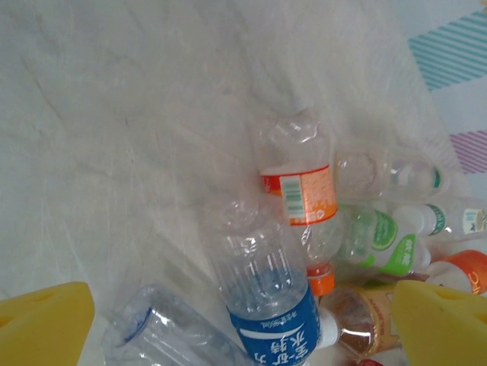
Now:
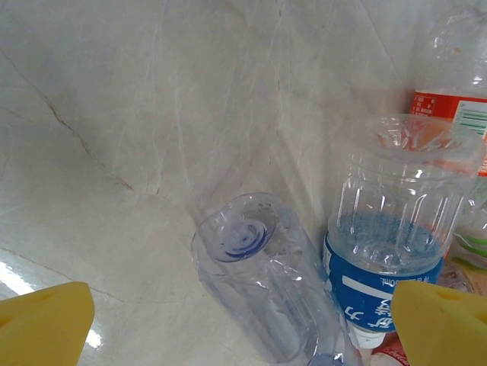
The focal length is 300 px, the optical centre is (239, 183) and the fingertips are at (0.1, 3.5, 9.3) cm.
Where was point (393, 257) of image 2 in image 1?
[260, 304]
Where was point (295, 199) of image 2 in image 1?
[192, 278]
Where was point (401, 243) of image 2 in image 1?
[258, 293]
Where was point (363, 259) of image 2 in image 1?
[243, 312]
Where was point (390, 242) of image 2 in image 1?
[251, 294]
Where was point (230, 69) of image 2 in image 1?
[105, 207]
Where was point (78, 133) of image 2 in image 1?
out of view
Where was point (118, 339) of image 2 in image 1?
out of view
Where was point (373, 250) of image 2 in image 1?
[246, 303]
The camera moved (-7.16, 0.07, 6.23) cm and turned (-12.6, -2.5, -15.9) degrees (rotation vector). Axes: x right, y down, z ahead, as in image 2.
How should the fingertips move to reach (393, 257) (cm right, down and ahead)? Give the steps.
Same point in image 1: (260, 304)
Lens distortion: small
Corrected for the turn = (260, 304) rotated by (12.6, 2.5, 15.9) degrees = (248, 236)
Parallax in x = 248 − 393 = -145 px
Pixels from centre = 248 − 239 = 9 px
Depth = (focal length × move right − pixels from centre × move ahead) ÷ parallax = (300 × (-7.16) − 9 × 6.23) ÷ (-145) = (-2148 − 56.07) ÷ (-145) = -2204.07 ÷ (-145) = 15.2 cm
Right of the camera = (x − centre x) × depth ÷ focal length = (393 − 239) × 15.2 ÷ 300 = 7.8 cm
Down from the camera = (y − centre y) × depth ÷ focal length = (257 − 183) × 15.2 ÷ 300 = 3.7 cm
From the fingertips = (right, down, depth) − fingertips = (7.8, 3.7, 15.2) − (0.1, 3.5, 9.3) = (7.7, 0.2, 5.9) cm
Is that point where the fingertips would close? no
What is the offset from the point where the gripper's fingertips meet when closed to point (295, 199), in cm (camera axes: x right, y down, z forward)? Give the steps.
Same point in image 1: (192, 278)
Lens distortion: small
Corrected for the turn = (192, 278) rotated by (12.6, 2.5, 15.9) degrees = (193, 196)
Parallax in x = 193 − 295 = -102 px
Pixels from centre = 193 − 239 = -46 px
Depth = (focal length × move right − pixels from centre × move ahead) ÷ parallax = (300 × (-7.16) − (-46) × 6.23) ÷ (-102) = (-2148 − (-286.58)) ÷ (-102) = -1861.42 ÷ (-102) = 18.2 cm
Right of the camera = (x − centre x) × depth ÷ focal length = (295 − 239) × 18.2 ÷ 300 = 3.4 cm
Down from the camera = (y − centre y) × depth ÷ focal length = (199 − 183) × 18.2 ÷ 300 = 1.0 cm
From the fingertips = (right, down, depth) − fingertips = (3.4, 1.0, 18.2) − (0.1, 3.5, 9.3) = (3.3, -2.5, 8.9) cm
Is that point where the fingertips would close? no
